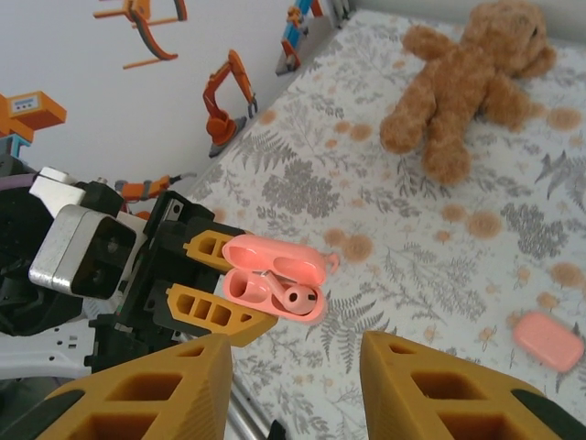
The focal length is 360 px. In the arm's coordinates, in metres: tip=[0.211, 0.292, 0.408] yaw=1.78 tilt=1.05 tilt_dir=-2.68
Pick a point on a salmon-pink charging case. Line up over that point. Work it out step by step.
Salmon-pink charging case: pixel (296, 263)
Going straight down, the gripper lands at: (433, 413)
Error right in the picture ≈ -0.030 m
Error up in the picture ≈ 0.058 m
Picture right, in the arm's axes = (cos(yaw), sin(yaw)) = (cos(1.78), sin(1.78)) = (-0.208, 0.978)
Picture up, in the arm's axes = (-sin(yaw), cos(yaw)) = (-0.978, -0.208)
Move = error right × picture right + error up × picture up = -0.030 × (-0.208, 0.978) + 0.058 × (-0.978, -0.208) = (-0.050, -0.041) m
Target = tip + move = (0.211, 0.292) + (-0.050, -0.041) = (0.161, 0.251) m
Length of the move = √((-0.050)² + (-0.041)²) = 0.065 m
Lined up already (within 0.02 m)? 0.065 ≥ 0.02, so no
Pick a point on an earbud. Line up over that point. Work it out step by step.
Earbud: pixel (299, 298)
Going straight down, the gripper lands at: (433, 413)
Error right in the picture ≈ -0.033 m
Error up in the picture ≈ 0.044 m
Picture right, in the arm's axes = (cos(yaw), sin(yaw)) = (cos(1.78), sin(1.78)) = (-0.208, 0.978)
Picture up, in the arm's axes = (-sin(yaw), cos(yaw)) = (-0.978, -0.208)
Move = error right × picture right + error up × picture up = -0.033 × (-0.208, 0.978) + 0.044 × (-0.978, -0.208) = (-0.036, -0.041) m
Target = tip + move = (0.211, 0.292) + (-0.036, -0.041) = (0.175, 0.251) m
Length of the move = √((-0.036)² + (-0.041)²) = 0.055 m
Lined up already (within 0.02 m)? 0.055 ≥ 0.02, so no
